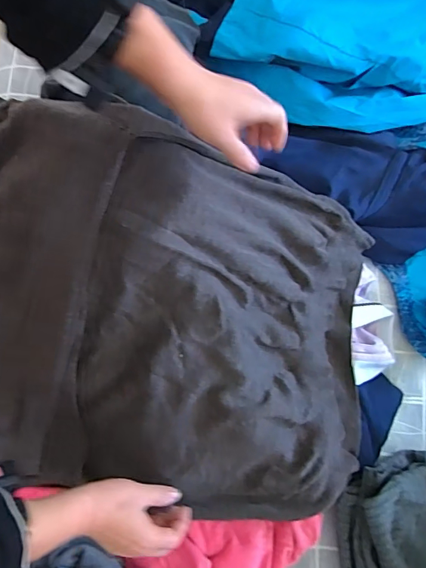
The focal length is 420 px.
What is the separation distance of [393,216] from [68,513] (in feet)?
1.84

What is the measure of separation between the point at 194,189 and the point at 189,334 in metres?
0.17

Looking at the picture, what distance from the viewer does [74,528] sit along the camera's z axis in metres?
0.38

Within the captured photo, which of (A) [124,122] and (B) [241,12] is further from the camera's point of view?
(B) [241,12]

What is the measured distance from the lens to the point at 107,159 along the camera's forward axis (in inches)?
16.44

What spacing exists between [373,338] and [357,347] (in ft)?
0.10

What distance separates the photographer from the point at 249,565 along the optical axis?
0.53 m

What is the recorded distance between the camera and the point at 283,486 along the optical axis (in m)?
0.52

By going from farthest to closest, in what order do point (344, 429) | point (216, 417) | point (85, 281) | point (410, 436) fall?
1. point (410, 436)
2. point (344, 429)
3. point (216, 417)
4. point (85, 281)

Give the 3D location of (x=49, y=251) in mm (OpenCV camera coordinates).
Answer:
(-180, -35, 444)

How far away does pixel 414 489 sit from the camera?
1.822 feet

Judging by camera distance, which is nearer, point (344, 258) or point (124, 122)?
point (124, 122)

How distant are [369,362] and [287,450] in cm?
17.1

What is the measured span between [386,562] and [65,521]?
405 mm

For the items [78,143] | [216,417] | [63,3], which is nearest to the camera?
[63,3]

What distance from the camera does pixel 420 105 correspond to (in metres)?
0.59

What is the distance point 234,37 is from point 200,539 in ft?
2.11

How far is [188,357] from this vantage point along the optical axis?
49.7 centimetres

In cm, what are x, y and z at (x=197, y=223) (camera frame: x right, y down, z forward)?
(-1.8, -6.5, 44.4)

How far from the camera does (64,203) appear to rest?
42.1 cm

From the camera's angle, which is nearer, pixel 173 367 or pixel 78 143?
pixel 78 143

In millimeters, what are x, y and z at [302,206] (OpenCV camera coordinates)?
(118, -104, 566)

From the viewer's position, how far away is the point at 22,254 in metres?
0.45
